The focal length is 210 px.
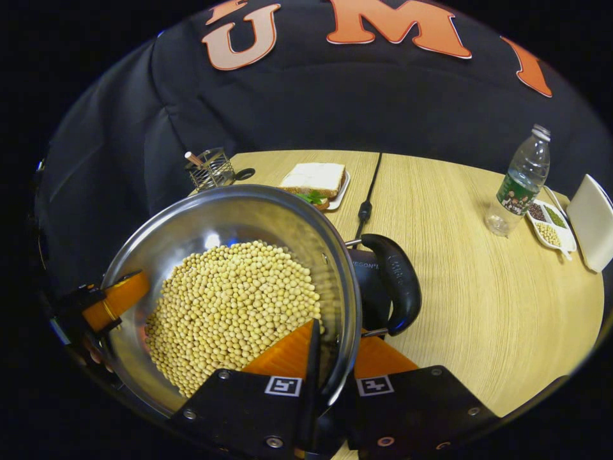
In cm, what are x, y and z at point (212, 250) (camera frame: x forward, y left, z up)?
(22.7, 11.0, -2.5)

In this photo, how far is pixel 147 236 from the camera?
7.86 inches

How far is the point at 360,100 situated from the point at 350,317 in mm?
500

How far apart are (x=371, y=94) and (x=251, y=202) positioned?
1.377ft

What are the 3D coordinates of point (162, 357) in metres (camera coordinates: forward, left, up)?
(0.141, 0.159, -0.145)

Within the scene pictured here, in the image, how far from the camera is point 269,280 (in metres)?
0.189

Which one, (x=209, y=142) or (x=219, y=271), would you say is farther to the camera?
(x=209, y=142)

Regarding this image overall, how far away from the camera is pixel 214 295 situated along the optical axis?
0.622ft

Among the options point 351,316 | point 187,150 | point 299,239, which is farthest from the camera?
point 187,150

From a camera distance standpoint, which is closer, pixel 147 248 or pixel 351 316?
pixel 351 316

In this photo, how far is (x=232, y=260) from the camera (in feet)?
0.703

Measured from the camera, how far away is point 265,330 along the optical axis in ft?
0.510

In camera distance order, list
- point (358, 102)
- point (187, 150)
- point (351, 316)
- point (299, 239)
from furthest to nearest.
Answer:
point (187, 150) → point (358, 102) → point (299, 239) → point (351, 316)

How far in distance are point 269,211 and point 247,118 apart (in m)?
0.452

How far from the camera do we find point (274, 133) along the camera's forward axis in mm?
499

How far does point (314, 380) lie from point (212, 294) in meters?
0.158

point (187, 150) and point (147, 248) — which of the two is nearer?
point (147, 248)

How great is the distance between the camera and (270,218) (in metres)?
0.192

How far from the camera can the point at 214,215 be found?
0.693 ft

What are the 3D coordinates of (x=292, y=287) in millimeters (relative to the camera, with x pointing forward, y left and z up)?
(178, 13, -57)

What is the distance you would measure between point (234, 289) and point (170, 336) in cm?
10.2

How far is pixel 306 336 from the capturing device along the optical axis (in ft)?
0.356

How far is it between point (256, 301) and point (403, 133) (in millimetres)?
499
